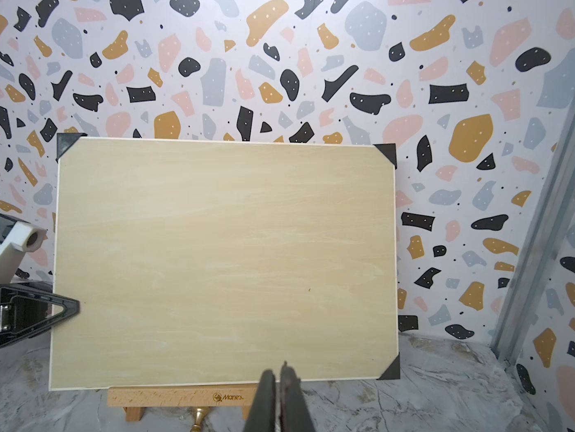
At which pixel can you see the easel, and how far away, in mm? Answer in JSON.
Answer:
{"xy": [184, 397], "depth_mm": 323}

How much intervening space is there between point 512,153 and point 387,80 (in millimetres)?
212

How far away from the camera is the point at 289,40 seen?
0.423m

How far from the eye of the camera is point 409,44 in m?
0.403

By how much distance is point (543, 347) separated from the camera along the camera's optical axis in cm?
43.7

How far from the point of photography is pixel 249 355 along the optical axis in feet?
1.080

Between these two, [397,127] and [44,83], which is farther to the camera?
[44,83]

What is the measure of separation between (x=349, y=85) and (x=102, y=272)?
41.9cm

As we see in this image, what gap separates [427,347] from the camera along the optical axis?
483 millimetres

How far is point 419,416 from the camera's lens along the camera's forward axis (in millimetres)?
372

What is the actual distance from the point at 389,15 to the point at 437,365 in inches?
19.57

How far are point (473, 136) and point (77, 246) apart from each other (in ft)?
1.854

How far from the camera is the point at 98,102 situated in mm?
503

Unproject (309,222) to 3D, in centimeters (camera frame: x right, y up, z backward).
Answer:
(2.8, -0.9, -35.6)

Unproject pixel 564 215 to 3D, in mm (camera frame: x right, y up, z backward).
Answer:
(400, 0, -414)

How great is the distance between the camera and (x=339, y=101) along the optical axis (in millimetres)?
438

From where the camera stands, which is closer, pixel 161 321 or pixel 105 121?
pixel 161 321
